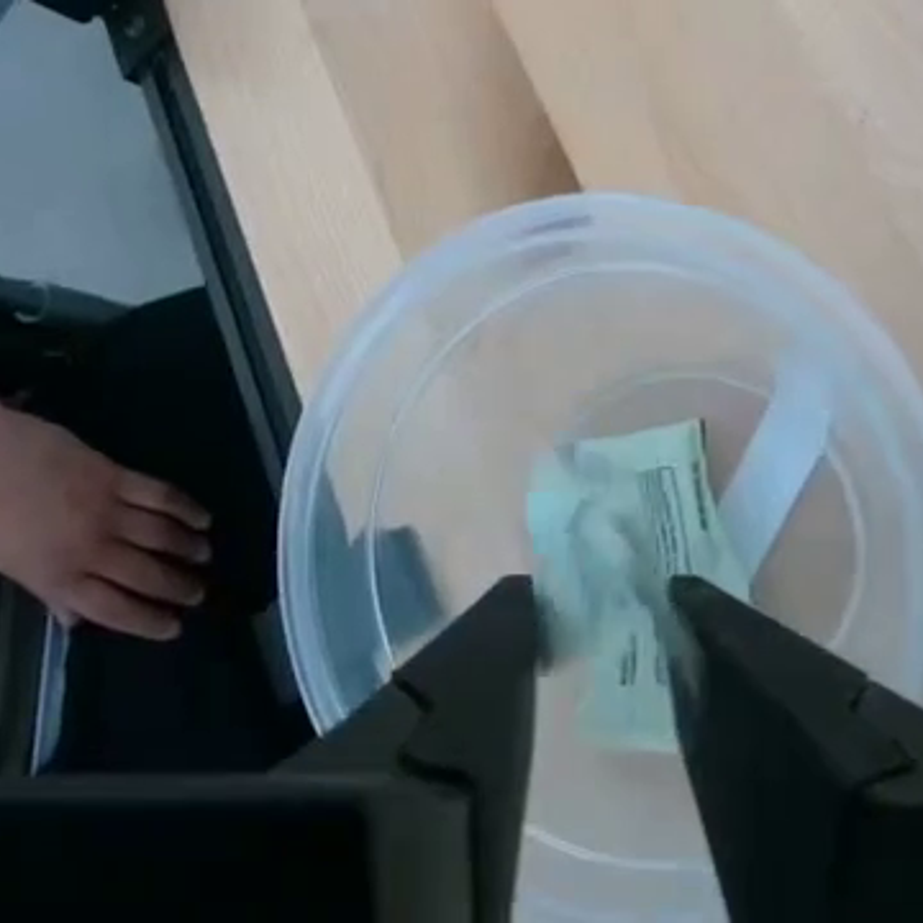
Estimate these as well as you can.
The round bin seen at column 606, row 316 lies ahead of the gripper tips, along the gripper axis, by 7.2 cm.
